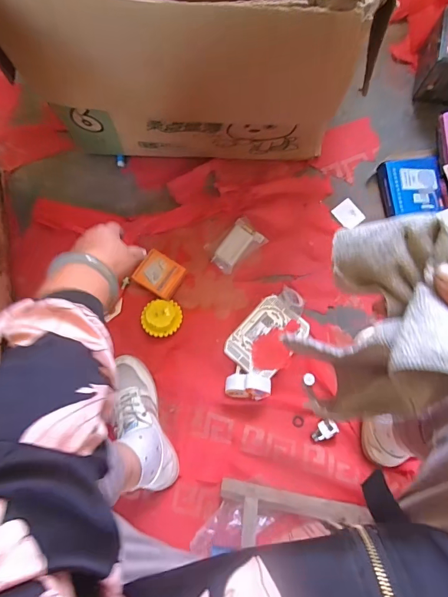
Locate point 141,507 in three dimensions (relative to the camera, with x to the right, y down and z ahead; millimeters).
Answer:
(-148, 375, 686)

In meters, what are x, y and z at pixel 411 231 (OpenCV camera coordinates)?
(0.128, -0.046, 0.261)

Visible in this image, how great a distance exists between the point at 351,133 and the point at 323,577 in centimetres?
81.4

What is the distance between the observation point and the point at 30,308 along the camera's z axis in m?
0.322

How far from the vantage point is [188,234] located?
770 mm

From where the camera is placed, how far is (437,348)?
0.756 feet

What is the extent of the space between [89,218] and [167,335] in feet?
0.934

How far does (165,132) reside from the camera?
2.186 ft

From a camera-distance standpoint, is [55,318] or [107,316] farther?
[107,316]

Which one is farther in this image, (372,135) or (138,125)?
(372,135)

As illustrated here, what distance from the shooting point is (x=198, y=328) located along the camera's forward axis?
0.739 metres

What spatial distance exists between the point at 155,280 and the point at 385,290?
0.521 meters

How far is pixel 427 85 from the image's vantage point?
77.4 centimetres

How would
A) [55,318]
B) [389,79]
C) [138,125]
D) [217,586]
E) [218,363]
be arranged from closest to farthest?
1. [217,586]
2. [55,318]
3. [138,125]
4. [218,363]
5. [389,79]

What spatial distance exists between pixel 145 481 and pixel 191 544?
0.555 ft

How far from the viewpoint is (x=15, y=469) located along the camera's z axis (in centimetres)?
22.3

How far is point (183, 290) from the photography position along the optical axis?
75.3 centimetres

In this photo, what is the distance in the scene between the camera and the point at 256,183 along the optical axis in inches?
29.96

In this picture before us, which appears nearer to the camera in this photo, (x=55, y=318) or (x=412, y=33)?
(x=55, y=318)

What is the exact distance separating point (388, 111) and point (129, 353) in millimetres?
733

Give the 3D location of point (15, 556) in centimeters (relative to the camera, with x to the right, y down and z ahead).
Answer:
(-9.6, 11.9, 17.7)

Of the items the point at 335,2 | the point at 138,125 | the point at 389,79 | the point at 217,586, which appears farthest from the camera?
the point at 389,79

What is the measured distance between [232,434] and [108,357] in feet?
1.466
